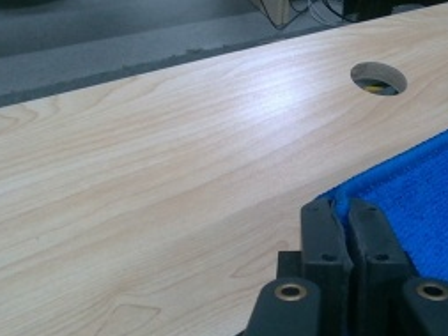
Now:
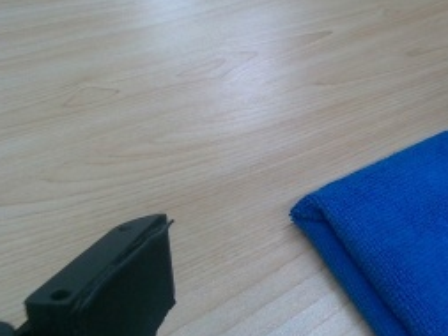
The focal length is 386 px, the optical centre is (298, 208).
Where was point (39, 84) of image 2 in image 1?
[64, 301]
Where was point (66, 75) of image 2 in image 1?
[96, 282]
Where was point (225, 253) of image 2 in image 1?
out of view
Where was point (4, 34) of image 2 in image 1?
[27, 214]
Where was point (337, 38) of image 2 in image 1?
hidden
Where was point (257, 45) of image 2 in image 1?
hidden
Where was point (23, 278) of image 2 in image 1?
out of view
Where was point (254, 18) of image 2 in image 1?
[318, 166]
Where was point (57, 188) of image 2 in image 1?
out of view
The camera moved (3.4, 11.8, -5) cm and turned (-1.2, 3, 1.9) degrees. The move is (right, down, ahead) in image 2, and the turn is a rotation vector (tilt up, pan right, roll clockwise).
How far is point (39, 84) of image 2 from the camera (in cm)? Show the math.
In image 1: (64, 301)
Lens distortion: small
Without the rotation = (64, 301) rotated by (1.2, -3, -1.9) degrees = (40, 304)
Disparity in y = 304 − 84 = 220 px
Pixels from centre = 304 − 208 = 96 px
Depth = (focal length × move down − pixels from centre × move ahead) ÷ disparity = (386 × 11.8 − 96 × (-5)) ÷ 220 = (4554.8 − (-480)) ÷ 220 = 5034.8 ÷ 220 = 22.9 cm
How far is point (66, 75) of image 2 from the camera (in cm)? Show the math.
In image 1: (96, 282)
Lens distortion: small
Without the rotation = (96, 282) rotated by (1.2, -3, -1.9) degrees = (73, 283)
Disparity in y = 283 − 75 = 208 px
Pixels from centre = 283 − 208 = 75 px
Depth = (focal length × move down − pixels from centre × move ahead) ÷ disparity = (386 × 11.8 − 75 × (-5)) ÷ 208 = (4554.8 − (-375)) ÷ 208 = 4929.8 ÷ 208 = 23.7 cm
